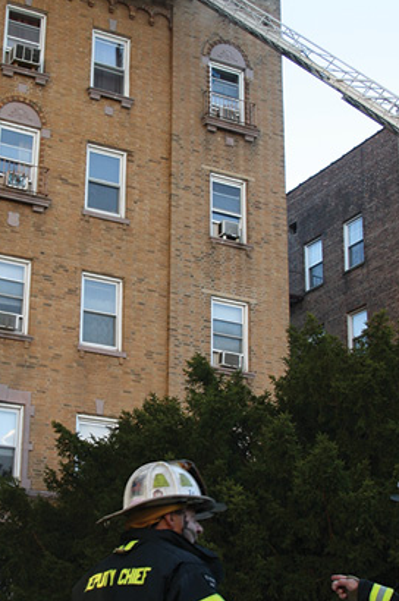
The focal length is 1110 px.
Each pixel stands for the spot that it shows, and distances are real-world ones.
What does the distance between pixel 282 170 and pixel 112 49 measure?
197 inches

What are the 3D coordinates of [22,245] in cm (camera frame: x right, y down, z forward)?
(-370, -115, 2315)

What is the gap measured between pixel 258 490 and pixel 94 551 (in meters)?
3.16

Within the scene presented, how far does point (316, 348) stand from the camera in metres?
14.9

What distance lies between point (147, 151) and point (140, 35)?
10.3 feet

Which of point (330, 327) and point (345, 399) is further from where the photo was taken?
point (330, 327)

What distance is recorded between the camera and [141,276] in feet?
79.7

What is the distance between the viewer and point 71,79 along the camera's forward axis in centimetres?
2513

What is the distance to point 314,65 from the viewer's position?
1129 inches

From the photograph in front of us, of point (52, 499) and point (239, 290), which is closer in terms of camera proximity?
point (52, 499)

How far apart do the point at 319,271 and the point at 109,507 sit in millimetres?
21651

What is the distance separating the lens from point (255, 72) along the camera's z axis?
28.0m

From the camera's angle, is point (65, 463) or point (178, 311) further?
point (178, 311)

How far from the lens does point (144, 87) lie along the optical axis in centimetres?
2607

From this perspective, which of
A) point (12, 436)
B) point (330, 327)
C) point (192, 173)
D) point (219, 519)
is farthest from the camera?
point (330, 327)

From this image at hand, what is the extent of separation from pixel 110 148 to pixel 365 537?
14568 mm

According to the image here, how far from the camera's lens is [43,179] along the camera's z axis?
23.8 metres

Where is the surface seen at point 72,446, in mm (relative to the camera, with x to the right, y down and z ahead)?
(-1977, 2273, 17213)

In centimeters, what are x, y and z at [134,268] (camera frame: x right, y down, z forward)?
(-143, -69, 2427)

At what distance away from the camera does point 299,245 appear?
123 feet

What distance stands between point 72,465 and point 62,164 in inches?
344

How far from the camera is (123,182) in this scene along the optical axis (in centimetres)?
2499

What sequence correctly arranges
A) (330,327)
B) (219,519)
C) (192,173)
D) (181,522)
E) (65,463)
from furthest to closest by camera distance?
(330,327) → (192,173) → (65,463) → (219,519) → (181,522)
